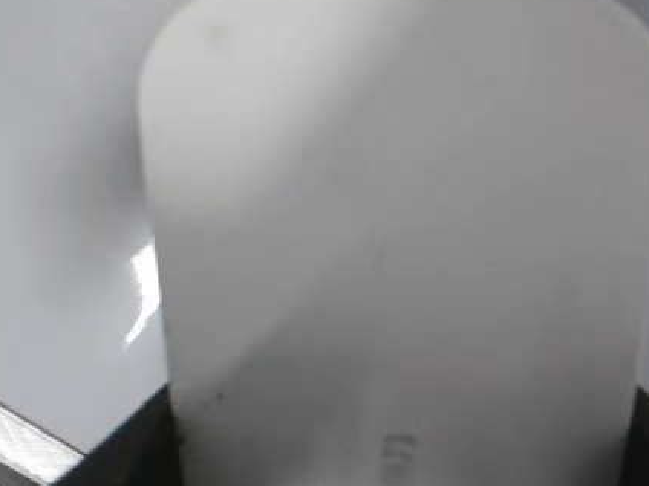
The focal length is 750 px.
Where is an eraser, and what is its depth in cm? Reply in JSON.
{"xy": [401, 278], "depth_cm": 9.9}
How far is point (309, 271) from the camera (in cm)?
9.9
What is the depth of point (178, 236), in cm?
9.7
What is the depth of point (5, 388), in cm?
16.1
